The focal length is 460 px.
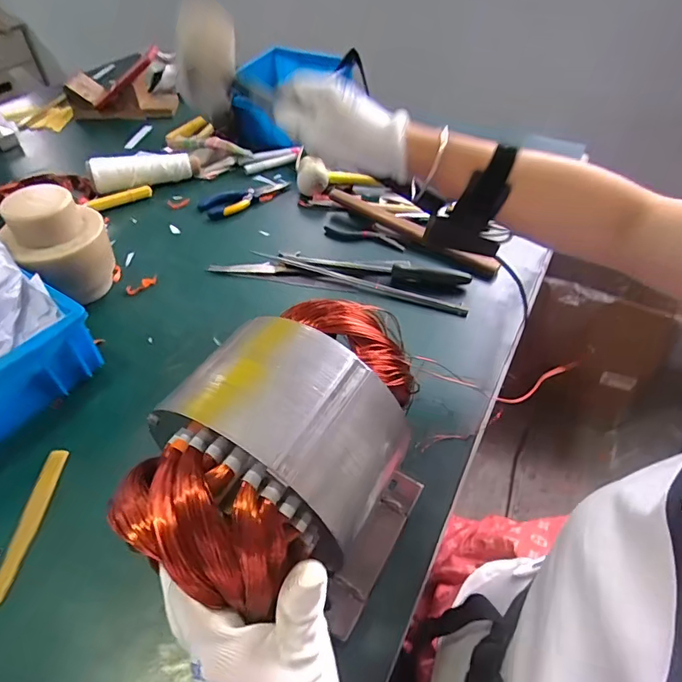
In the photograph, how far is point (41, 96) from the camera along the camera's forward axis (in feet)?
7.118

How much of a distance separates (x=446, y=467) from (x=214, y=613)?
0.262 metres

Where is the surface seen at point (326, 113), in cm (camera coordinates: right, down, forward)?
(-1.3, -19.9, 40.1)

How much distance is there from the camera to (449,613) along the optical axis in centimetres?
42.6

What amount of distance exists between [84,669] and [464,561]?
1.239 ft

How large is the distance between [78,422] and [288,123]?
354 millimetres

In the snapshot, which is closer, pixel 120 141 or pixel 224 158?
pixel 224 158

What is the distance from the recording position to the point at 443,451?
0.448 metres

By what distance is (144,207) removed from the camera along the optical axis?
29.18 inches

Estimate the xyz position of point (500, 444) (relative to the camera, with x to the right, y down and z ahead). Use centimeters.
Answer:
(46.6, 30.4, 134.4)

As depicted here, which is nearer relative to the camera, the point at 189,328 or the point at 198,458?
the point at 198,458

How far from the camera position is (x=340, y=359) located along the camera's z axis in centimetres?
27.7

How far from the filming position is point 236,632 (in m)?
0.233

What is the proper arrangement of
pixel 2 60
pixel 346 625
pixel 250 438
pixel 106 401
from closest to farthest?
pixel 250 438 < pixel 346 625 < pixel 106 401 < pixel 2 60

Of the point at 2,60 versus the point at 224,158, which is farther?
the point at 2,60

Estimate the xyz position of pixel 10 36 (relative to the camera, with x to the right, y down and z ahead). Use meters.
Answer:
(-1.519, -1.397, 2.110)

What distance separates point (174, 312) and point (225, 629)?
1.348 ft

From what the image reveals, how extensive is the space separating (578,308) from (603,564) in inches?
39.85

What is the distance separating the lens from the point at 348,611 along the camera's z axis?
0.330 m

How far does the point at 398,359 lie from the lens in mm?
323

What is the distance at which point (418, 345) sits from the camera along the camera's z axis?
1.891 ft

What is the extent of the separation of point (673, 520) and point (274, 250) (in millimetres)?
557

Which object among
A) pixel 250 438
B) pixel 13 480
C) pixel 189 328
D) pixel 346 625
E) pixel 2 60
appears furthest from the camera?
pixel 2 60
